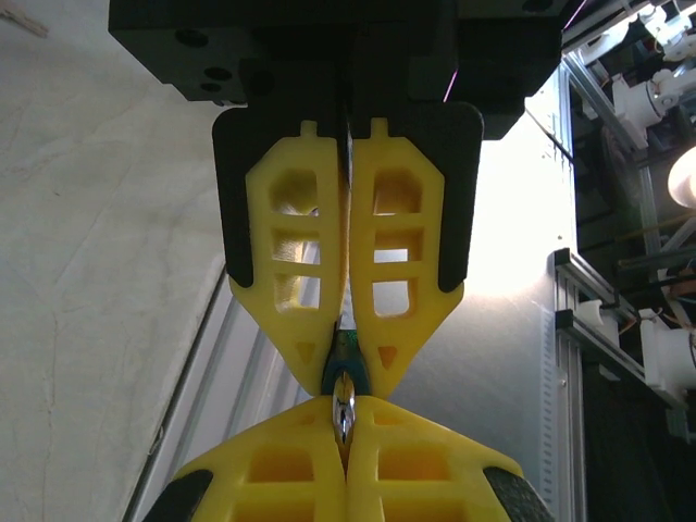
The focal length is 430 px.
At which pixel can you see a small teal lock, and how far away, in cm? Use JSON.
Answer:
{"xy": [346, 357], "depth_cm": 9.5}

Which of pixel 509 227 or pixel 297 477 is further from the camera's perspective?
pixel 509 227

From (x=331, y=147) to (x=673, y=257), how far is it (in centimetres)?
374.0

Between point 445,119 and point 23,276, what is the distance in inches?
10.68

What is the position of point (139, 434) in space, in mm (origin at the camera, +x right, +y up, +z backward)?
(-128, -109, -269)

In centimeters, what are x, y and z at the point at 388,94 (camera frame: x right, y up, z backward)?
(0.9, 3.3, -8.3)

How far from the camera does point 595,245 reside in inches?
60.65

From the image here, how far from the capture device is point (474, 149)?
84 mm

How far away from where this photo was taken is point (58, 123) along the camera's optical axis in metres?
0.283

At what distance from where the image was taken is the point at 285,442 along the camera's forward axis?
71 mm

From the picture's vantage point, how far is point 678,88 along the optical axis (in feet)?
3.399

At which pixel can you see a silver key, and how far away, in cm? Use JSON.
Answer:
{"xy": [345, 411], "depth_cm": 8.1}

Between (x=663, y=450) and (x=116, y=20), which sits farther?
(x=663, y=450)

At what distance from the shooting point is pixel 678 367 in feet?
2.530

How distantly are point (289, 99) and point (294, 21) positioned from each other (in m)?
0.014

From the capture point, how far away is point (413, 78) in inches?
3.23

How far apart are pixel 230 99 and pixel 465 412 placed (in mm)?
443

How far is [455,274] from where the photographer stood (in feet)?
0.302

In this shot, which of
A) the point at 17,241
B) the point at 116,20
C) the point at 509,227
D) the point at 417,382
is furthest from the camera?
the point at 509,227
